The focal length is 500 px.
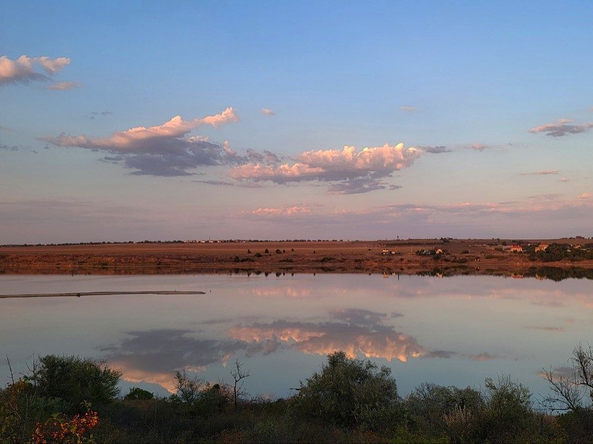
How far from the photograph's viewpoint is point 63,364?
1310 cm

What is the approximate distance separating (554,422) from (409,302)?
83.8 feet

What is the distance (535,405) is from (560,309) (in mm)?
20103

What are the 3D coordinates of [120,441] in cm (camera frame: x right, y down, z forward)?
(-307, 385, 896)

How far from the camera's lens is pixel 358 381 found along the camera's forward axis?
12982 mm

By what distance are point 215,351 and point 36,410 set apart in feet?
37.1

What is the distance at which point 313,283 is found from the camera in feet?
163

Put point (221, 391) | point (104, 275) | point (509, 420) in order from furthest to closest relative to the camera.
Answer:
1. point (104, 275)
2. point (221, 391)
3. point (509, 420)

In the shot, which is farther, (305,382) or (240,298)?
(240,298)

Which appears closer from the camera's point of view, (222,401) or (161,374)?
(222,401)

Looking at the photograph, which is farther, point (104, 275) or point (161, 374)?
point (104, 275)

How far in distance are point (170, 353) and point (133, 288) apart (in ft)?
93.5

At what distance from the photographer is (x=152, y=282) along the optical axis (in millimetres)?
53669

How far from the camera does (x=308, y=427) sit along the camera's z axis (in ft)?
33.2

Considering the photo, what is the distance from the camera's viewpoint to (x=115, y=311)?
3408 centimetres

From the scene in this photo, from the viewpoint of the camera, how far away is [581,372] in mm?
11991

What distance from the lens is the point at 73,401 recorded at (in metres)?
12.3

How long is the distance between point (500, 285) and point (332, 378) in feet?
121

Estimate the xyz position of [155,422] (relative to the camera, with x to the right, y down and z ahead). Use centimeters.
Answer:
(-298, 429, 1090)

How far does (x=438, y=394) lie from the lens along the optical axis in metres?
11.7

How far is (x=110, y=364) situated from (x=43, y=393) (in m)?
7.28

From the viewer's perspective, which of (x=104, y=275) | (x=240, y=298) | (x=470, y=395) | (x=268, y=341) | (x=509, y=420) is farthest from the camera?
(x=104, y=275)

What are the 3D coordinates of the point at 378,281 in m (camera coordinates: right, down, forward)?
(8.52, 6.20, 51.69)
